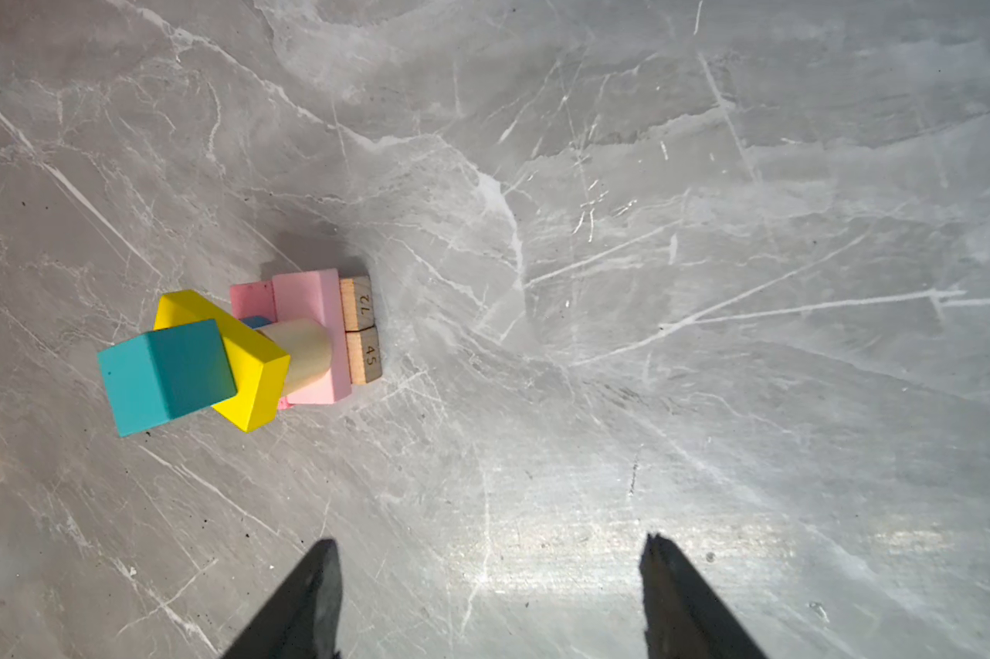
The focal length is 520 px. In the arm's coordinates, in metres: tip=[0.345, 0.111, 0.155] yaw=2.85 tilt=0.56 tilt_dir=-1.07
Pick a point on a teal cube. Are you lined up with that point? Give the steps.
Teal cube: at (167, 372)
Where the gripper would land: (620, 367)
Error right in the picture ≈ -0.141 m
Error up in the picture ≈ 0.009 m
Picture right, in the arm's axes = (cos(yaw), sin(yaw)) = (cos(2.85), sin(2.85)) = (-0.958, 0.287)
Picture up, in the arm's axes = (-sin(yaw), cos(yaw)) = (-0.287, -0.958)
Move = error right × picture right + error up × picture up = -0.141 × (-0.958, 0.287) + 0.009 × (-0.287, -0.958) = (0.132, -0.049) m
Target = tip + move = (0.345, 0.111) + (0.132, -0.049) = (0.477, 0.062) m
Distance to move = √(0.132² + (-0.049)²) = 0.141 m
Lined up (within 0.02 m)? 0.141 ≥ 0.02, so no
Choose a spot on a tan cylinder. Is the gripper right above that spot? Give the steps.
Tan cylinder: at (301, 336)
Where the gripper would land: (620, 367)
Error right in the picture ≈ -0.132 m
Error up in the picture ≈ 0.011 m
Picture right, in the arm's axes = (cos(yaw), sin(yaw)) = (cos(2.85), sin(2.85)) = (-0.958, 0.287)
Picture up, in the arm's axes = (-sin(yaw), cos(yaw)) = (-0.287, -0.958)
Move = error right × picture right + error up × picture up = -0.132 × (-0.958, 0.287) + 0.011 × (-0.287, -0.958) = (0.123, -0.048) m
Target = tip + move = (0.345, 0.111) + (0.123, -0.048) = (0.468, 0.063) m
Distance to move = √(0.123² + (-0.048)²) = 0.132 m
Lined up (within 0.02 m)? 0.132 ≥ 0.02, so no
